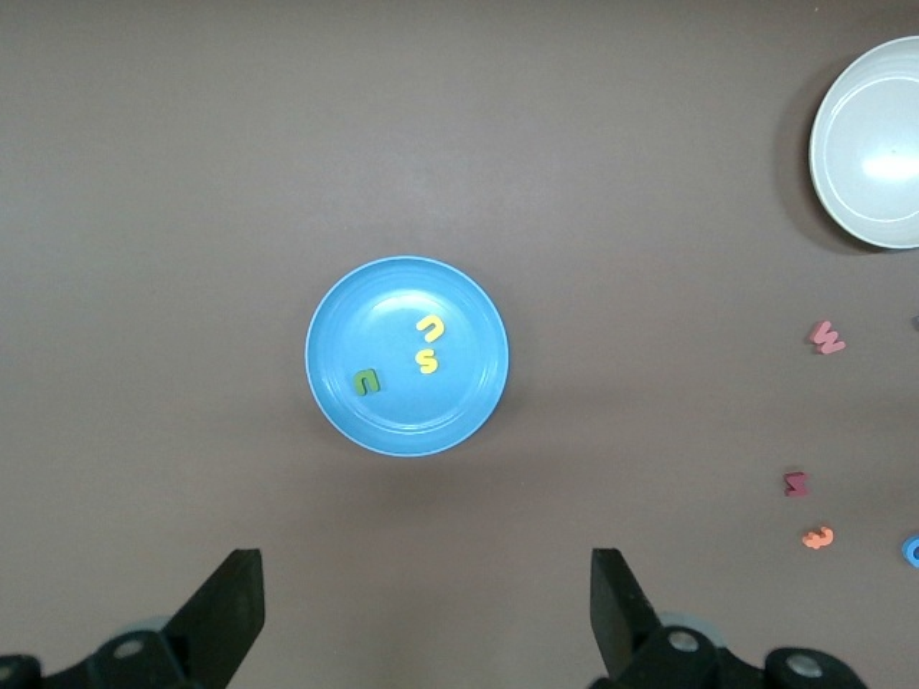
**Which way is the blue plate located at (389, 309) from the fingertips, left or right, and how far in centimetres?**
6.4 left

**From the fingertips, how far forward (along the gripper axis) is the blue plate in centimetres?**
39.9

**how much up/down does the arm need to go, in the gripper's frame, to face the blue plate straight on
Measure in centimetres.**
6.9 up

